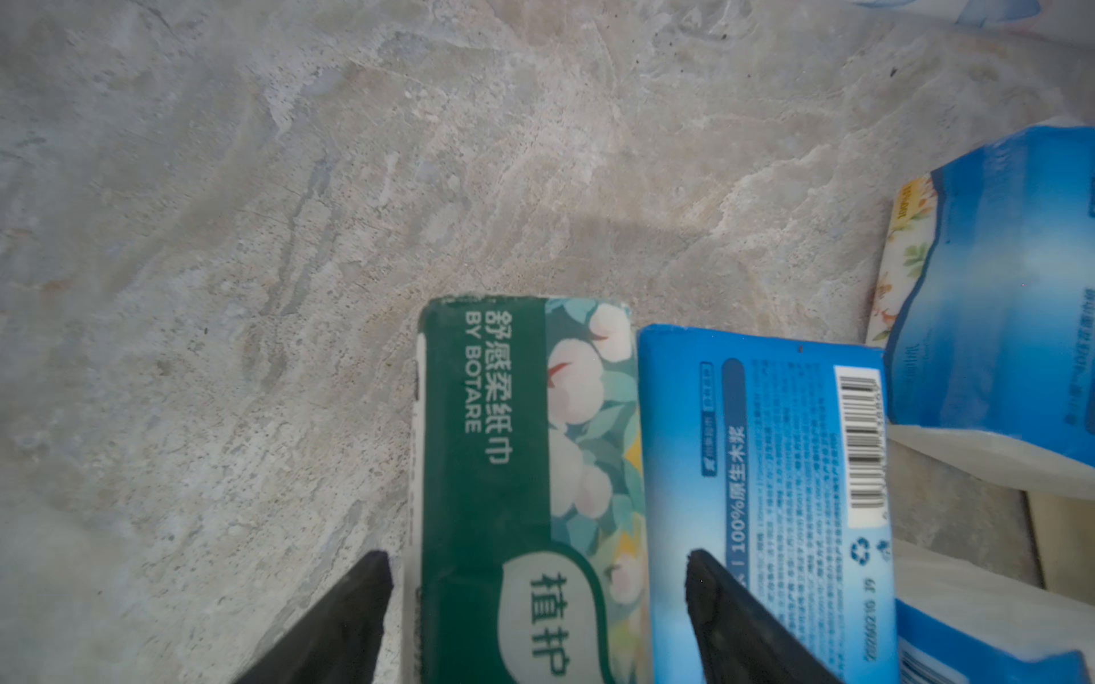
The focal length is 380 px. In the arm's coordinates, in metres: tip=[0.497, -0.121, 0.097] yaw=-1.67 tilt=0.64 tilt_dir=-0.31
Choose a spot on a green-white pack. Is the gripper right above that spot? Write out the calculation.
Green-white pack: at (504, 473)
Where the gripper would land: (540, 565)
Error right in the image ≈ -0.010 m
Error up in the image ≈ 0.022 m
Image right, in the arm's axes = (cos(yaw), sin(yaw)) = (cos(-1.67), sin(-1.67)) = (-0.099, -0.995)
Image up, in the arm's axes = (-sin(yaw), cos(yaw)) = (0.995, -0.099)
Move = error right · image right + error up · image up = -0.010 · (-0.099, -0.995) + 0.022 · (0.995, -0.099) = (0.023, 0.008) m
New position = tip + move = (0.497, -0.121) + (0.023, 0.008) = (0.520, -0.113) m
Distance to move = √(0.023² + 0.008²) = 0.024 m
Lined up (within 0.02 m)? 0.024 ≥ 0.02, so no
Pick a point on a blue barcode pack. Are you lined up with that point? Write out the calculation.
Blue barcode pack: at (763, 473)
Where the gripper would land: (540, 565)
Error right in the image ≈ 0.069 m
Error up in the image ≈ 0.018 m
Image right, in the arm's axes = (cos(yaw), sin(yaw)) = (cos(-1.67), sin(-1.67)) = (-0.099, -0.995)
Image up, in the arm's axes = (-sin(yaw), cos(yaw)) = (0.995, -0.099)
Move = error right · image right + error up · image up = 0.069 · (-0.099, -0.995) + 0.018 · (0.995, -0.099) = (0.011, -0.070) m
New position = tip + move = (0.497, -0.121) + (0.011, -0.070) = (0.508, -0.191) m
Distance to move = √(0.011² + (-0.070)²) = 0.071 m
Lined up (within 0.02 m)? 0.071 ≥ 0.02, so no
